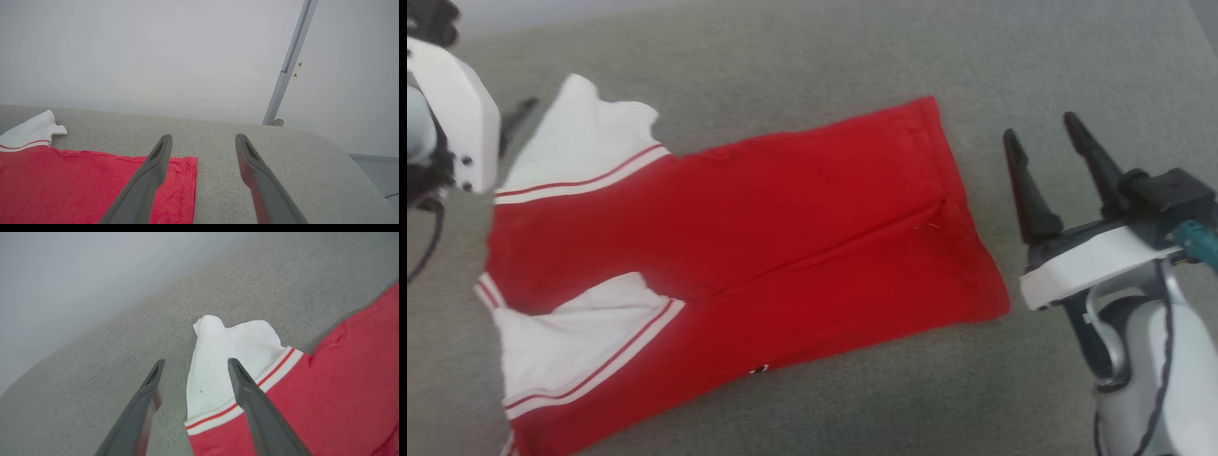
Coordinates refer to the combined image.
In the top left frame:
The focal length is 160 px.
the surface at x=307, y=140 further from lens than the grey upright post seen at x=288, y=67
Nope.
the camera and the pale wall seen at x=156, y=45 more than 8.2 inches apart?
Yep.
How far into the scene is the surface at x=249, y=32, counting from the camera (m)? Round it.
It's roughly 0.45 meters from the lens.
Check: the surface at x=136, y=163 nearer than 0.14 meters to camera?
Nope.
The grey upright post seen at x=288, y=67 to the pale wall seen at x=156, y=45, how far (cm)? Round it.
Best guess: 45 centimeters.
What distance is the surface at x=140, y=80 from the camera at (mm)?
The depth is 538 millimeters.
